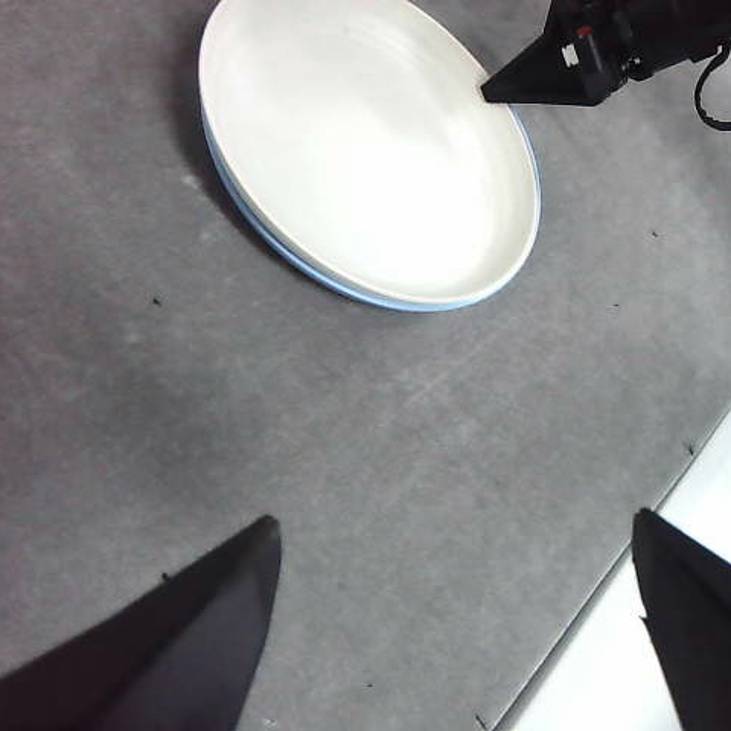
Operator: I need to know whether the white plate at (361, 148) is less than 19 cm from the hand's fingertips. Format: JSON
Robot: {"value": false}
